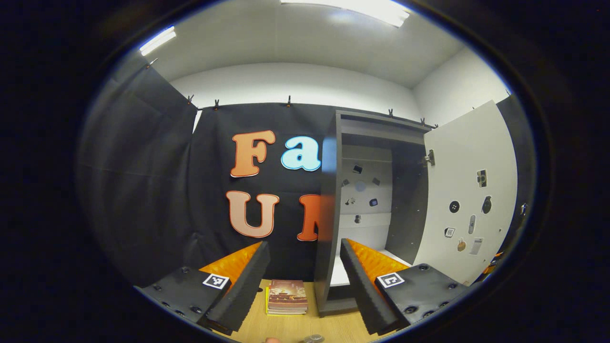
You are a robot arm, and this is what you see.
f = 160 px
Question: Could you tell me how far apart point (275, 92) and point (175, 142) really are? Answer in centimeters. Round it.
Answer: 103 centimeters

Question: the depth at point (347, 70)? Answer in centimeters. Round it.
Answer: 140 centimeters

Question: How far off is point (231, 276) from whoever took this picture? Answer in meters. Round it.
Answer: 0.07 meters

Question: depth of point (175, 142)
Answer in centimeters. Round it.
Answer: 64 centimeters

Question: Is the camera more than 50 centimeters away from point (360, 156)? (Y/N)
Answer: Y

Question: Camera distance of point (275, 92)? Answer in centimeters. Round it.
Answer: 125 centimeters

